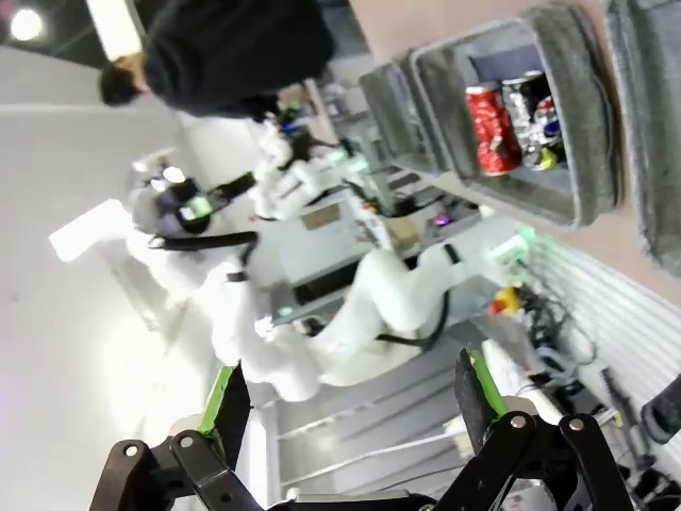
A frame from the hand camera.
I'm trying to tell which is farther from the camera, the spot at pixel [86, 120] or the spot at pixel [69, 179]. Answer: The spot at pixel [86, 120] is more distant.
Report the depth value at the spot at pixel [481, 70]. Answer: It's roughly 0.48 m from the lens.
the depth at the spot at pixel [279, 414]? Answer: Roughly 3.83 m from the viewpoint.
